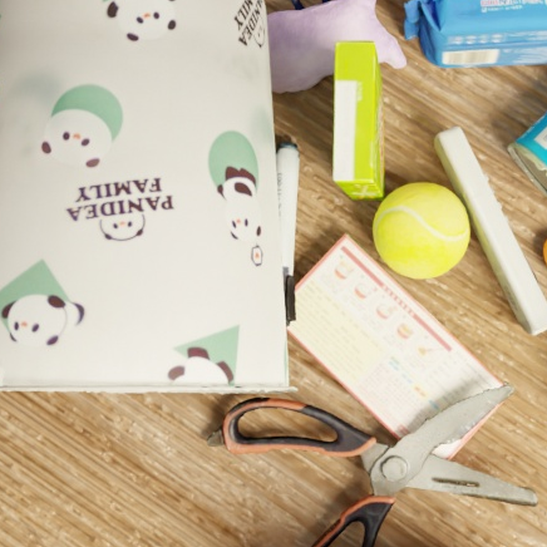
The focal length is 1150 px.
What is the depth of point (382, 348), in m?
0.776
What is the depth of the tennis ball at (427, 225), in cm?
78.1
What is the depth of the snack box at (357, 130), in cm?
74.4
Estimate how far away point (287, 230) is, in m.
0.782
